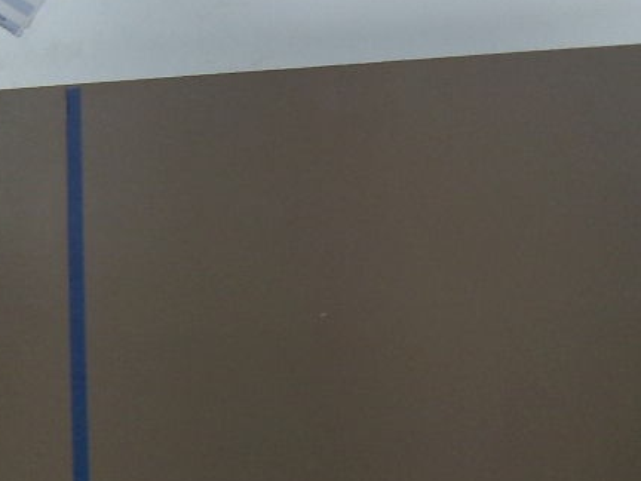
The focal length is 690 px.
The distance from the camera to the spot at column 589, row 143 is 41.3 cm.
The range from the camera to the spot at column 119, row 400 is 41.9 cm.
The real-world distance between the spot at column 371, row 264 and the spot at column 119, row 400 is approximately 17.4 cm.
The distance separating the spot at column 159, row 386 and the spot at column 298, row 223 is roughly 13.0 cm.
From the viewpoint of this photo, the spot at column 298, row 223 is 42.3 cm away.
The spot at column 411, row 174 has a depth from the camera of 42.1 cm.
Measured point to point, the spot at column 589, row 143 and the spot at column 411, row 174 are 10.8 cm apart.
